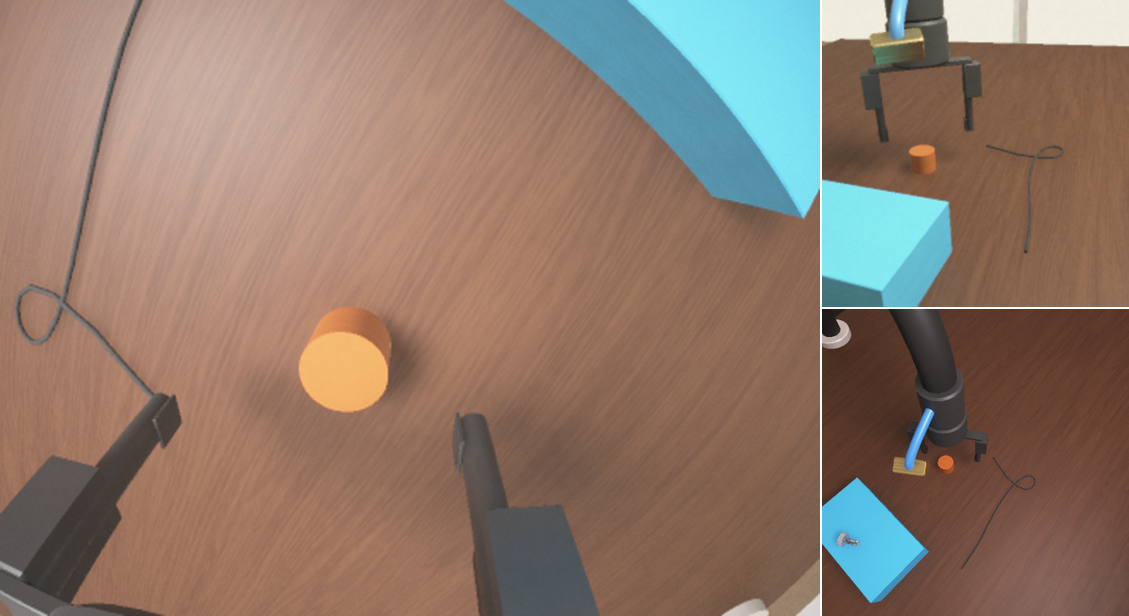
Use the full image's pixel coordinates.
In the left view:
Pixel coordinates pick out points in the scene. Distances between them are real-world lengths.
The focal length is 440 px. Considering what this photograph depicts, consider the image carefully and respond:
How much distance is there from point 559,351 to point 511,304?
0.032 meters

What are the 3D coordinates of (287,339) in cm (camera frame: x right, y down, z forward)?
(-5.1, 1.3, 17.9)

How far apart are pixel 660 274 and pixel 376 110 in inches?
5.36

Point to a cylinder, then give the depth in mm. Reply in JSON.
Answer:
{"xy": [347, 360], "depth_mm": 153}

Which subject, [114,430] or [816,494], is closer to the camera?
[114,430]

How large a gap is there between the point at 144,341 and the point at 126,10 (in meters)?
0.153

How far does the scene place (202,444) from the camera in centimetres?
19.9

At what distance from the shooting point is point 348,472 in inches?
8.00

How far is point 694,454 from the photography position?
0.671 feet

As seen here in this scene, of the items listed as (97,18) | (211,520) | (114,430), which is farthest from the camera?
(211,520)

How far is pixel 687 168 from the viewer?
15.5cm

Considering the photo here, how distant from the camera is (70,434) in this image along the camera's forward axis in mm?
201

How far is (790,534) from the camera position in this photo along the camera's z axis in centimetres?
24.5

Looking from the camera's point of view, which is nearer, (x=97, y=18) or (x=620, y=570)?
(x=97, y=18)

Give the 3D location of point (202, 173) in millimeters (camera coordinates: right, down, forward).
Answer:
(-82, -54, 156)

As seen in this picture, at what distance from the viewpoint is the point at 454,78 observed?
145 millimetres

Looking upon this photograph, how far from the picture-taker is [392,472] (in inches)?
7.99

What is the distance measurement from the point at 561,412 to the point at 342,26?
0.616ft
